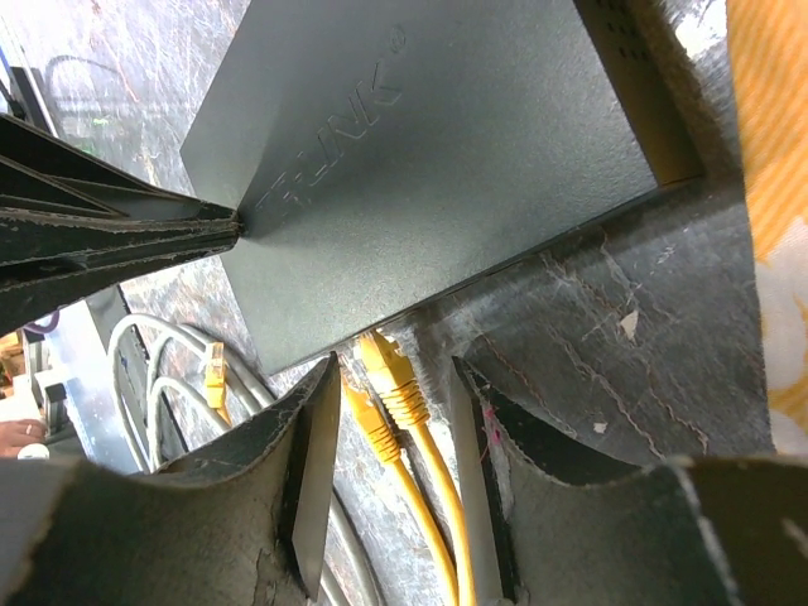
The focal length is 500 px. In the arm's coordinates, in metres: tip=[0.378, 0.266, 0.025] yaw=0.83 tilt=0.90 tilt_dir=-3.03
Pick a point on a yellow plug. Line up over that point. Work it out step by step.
Yellow plug: at (215, 350)
Going straight down, the gripper lands at: (409, 366)
Gap right in the image ≈ -0.119 m
Gap up in the image ≈ -0.028 m, after correcting for the viewing angle (in raw pixels, the point is above the landing spot)
Image right, in the arm's axes = (cos(yaw), sin(yaw)) = (cos(0.83), sin(0.83)) = (0.675, 0.738)
Image up, in the arm's axes = (-sin(yaw), cos(yaw)) = (-0.738, 0.675)
Move = gap right × image right + gap up × image up = -0.119 × (0.675, 0.738) + (-0.028) × (-0.738, 0.675) = (-0.060, -0.107) m
Goal = tip + move = (0.378, 0.266) + (-0.060, -0.107) = (0.318, 0.159) m
Length of the move = √((-0.060)² + (-0.107)²) = 0.123 m
Lined up to begin with (within 0.02 m)? 0.123 ≥ 0.02, so no
